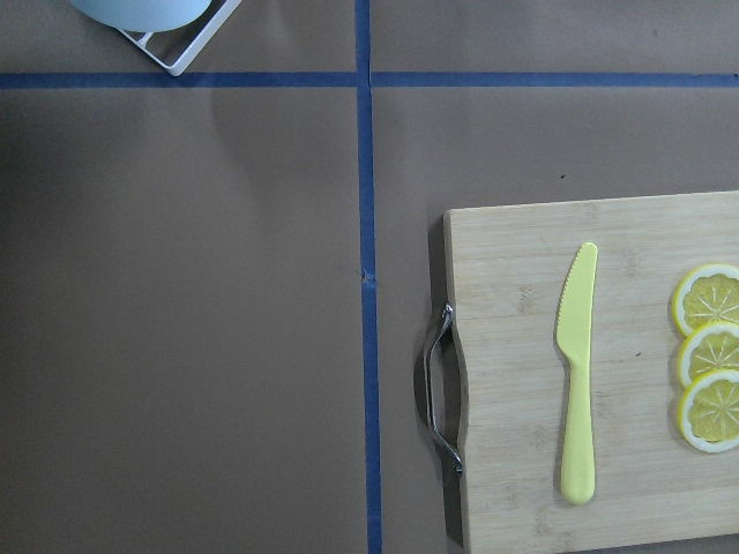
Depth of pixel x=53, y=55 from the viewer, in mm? Maybe 348 millimetres.
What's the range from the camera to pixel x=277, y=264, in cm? 36.1 centimetres, roughly.
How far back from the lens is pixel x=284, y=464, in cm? Close to 36.4 centimetres.
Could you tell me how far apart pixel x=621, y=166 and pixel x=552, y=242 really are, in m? ~0.078 metres
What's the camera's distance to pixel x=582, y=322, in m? That's 0.362 metres.
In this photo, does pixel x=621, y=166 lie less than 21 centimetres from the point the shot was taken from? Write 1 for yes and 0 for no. 0
